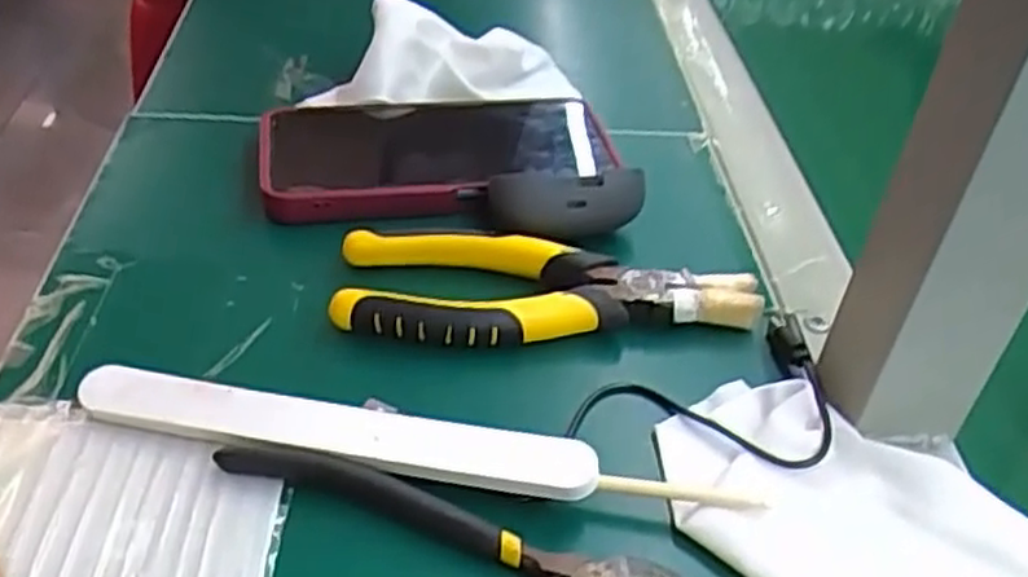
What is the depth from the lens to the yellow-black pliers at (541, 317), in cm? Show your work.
Edge pixels: (334, 292), (764, 312)
Physical size across the line of sight ~ 17.2 cm
Size in pixels = sqrt((764 - 334)**2 + (312 - 292)**2) = 430 px
Focal length ~ 940 px
Depth = focal length * physical size / size in pixels = 940 * 17.2 / 430 = 37.6 cm
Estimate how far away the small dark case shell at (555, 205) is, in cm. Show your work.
Edge pixels: (485, 208), (644, 203)
Physical size across the line of sight ~ 7.0 cm
Size in pixels = sqrt((644 - 485)**2 + (208 - 203)**2) = 159 px
Depth = focal length * physical size / size in pixels = 940 * 7.0 / 159 = 41.4 cm
